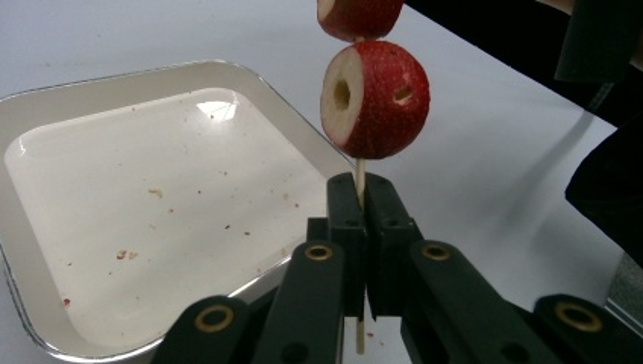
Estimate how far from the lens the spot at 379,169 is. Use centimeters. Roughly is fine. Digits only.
22
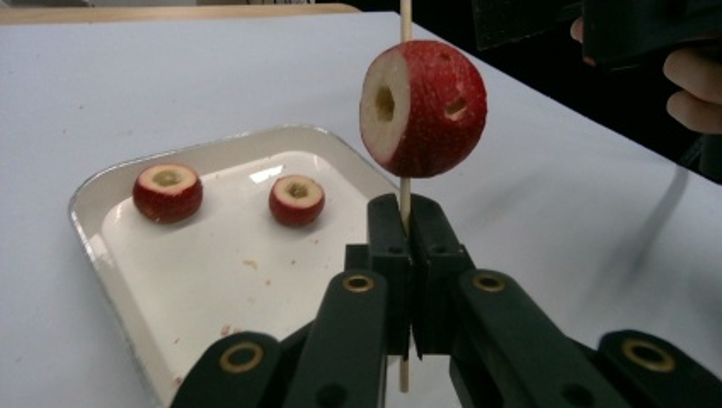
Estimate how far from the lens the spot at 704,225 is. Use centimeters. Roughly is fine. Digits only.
31
